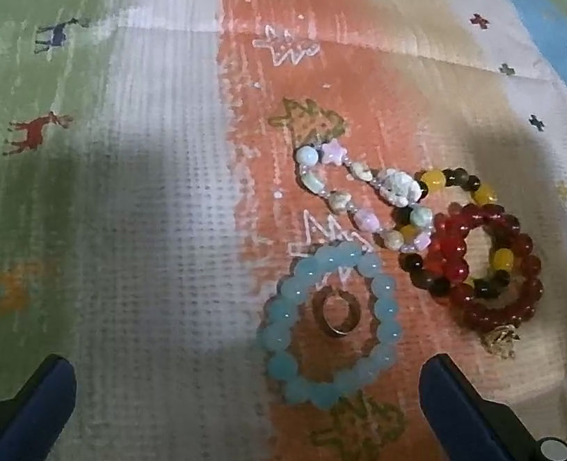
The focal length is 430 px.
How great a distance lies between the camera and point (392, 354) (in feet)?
0.589

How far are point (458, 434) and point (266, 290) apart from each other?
108 mm

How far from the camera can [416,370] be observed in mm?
179

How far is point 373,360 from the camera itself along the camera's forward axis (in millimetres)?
176

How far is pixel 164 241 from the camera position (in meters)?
0.178

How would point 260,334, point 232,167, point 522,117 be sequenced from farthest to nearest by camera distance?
point 522,117 > point 232,167 > point 260,334

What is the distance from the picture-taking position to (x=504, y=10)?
361 mm

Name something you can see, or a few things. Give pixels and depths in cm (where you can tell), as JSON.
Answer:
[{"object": "red bracelet", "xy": [493, 269]}, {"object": "small gold charm", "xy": [503, 339], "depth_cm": 19.6}, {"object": "striped mat", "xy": [136, 129], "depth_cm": 20.0}, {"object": "light blue bracelet", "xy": [325, 324]}]

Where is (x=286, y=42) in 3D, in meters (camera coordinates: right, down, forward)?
(0.004, -0.120, 0.255)

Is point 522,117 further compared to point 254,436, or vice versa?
point 522,117

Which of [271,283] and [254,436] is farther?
[271,283]

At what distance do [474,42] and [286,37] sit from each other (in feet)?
0.570

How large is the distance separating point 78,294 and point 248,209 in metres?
0.084

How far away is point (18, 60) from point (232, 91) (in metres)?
0.133

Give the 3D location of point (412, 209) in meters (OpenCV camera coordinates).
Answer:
(0.064, -0.010, 0.205)

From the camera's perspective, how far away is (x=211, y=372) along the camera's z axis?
15.8cm

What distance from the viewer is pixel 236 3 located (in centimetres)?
26.3

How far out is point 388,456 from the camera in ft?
0.521
